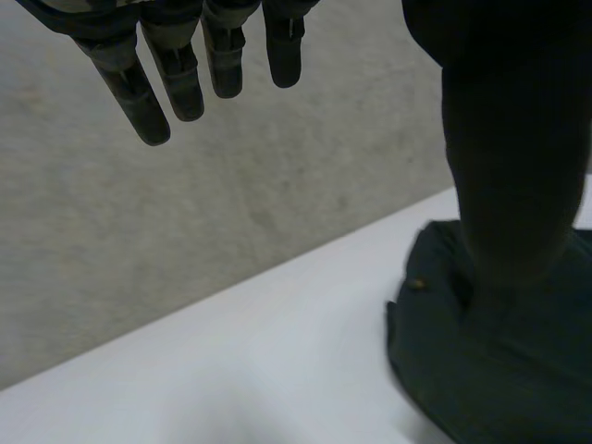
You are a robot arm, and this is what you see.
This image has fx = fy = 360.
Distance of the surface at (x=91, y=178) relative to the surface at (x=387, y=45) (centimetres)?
63.6 cm

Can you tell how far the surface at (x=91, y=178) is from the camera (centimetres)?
58.6 cm

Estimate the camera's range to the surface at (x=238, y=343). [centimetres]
56.2 cm

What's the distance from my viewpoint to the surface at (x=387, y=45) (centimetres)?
76.9 cm

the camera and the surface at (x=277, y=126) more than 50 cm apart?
Yes

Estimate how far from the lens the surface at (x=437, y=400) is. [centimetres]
36.3 cm

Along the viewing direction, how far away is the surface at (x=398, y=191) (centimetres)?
85.1 cm

